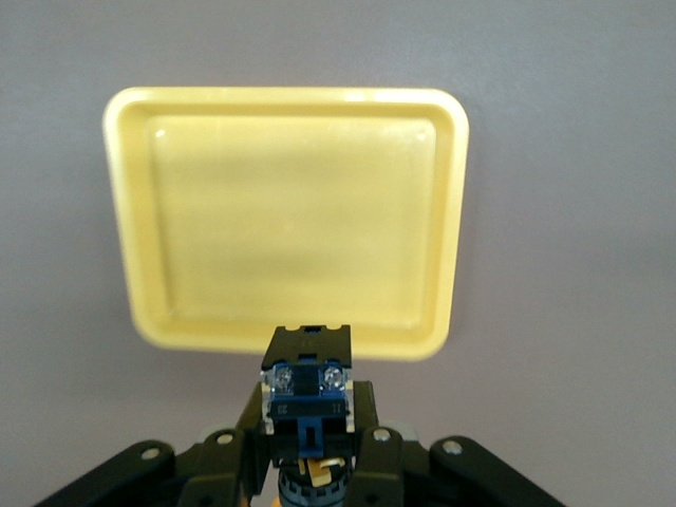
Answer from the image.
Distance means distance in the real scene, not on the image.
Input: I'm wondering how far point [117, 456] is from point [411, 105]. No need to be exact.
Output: Around 333 millimeters
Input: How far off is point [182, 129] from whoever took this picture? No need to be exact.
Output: Around 399 millimeters
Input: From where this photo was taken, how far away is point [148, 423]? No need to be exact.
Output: Around 510 millimeters
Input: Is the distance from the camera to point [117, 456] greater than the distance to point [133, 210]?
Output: Nope
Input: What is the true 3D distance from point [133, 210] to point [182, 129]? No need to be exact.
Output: Around 94 millimeters
